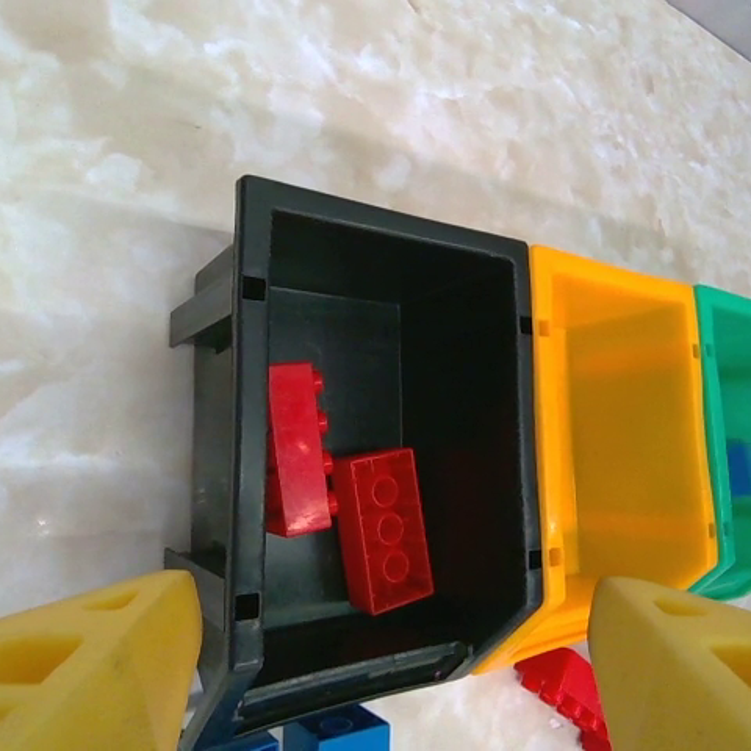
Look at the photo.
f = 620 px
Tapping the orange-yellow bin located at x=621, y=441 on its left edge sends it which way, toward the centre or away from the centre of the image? away from the centre
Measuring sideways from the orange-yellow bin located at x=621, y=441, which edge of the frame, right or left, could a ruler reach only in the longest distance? left
